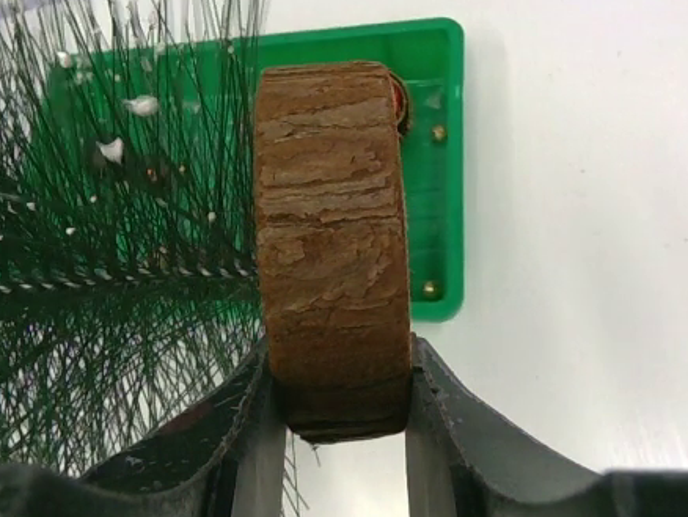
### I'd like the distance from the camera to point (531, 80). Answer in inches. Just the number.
20.5

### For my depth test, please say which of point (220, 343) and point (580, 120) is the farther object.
point (580, 120)

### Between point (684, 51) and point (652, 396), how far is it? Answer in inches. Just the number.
11.4

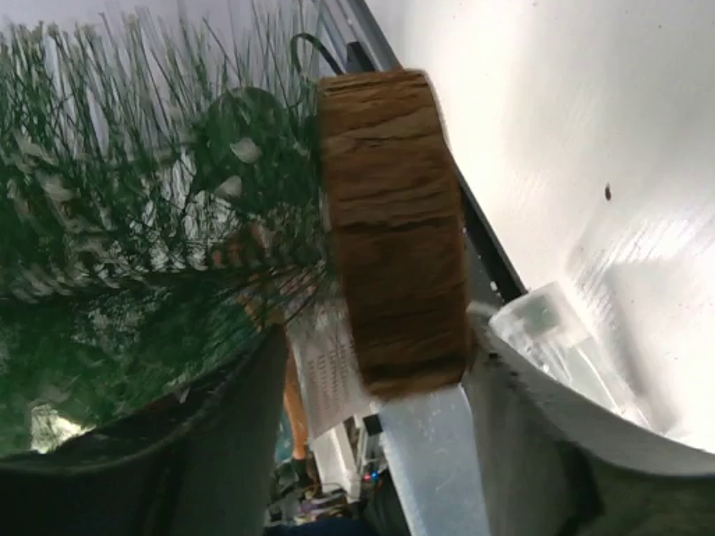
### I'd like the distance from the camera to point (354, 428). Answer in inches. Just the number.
37.2

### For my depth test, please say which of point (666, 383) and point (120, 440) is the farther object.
point (666, 383)

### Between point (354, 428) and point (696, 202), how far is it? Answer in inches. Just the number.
33.0

